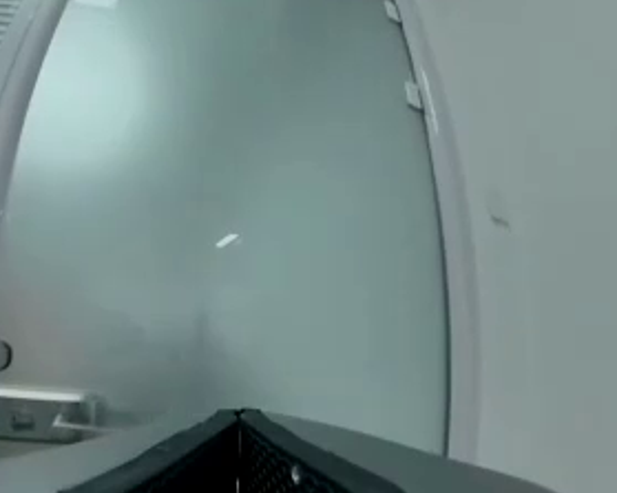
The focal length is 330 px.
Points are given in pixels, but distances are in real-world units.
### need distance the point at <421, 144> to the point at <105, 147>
roughly 76.5 cm

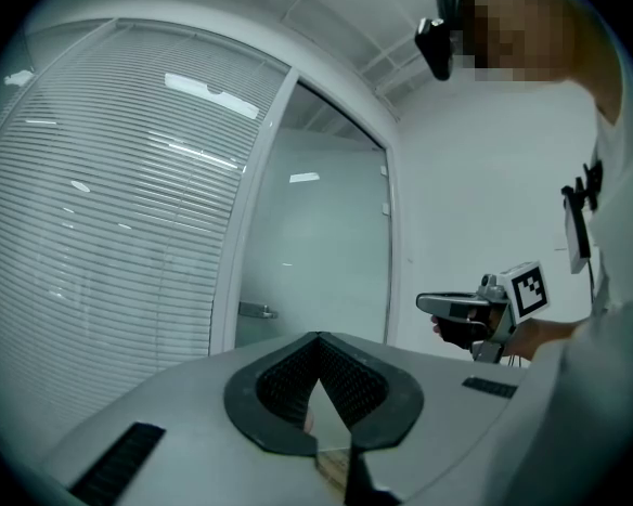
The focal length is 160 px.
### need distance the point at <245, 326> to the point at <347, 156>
roughly 102.8 cm

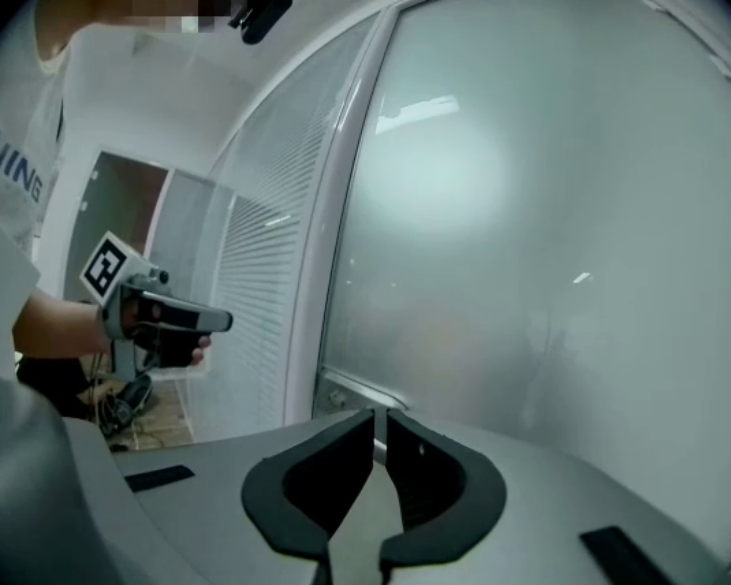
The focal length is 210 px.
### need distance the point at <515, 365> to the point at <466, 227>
roughly 17.2 cm

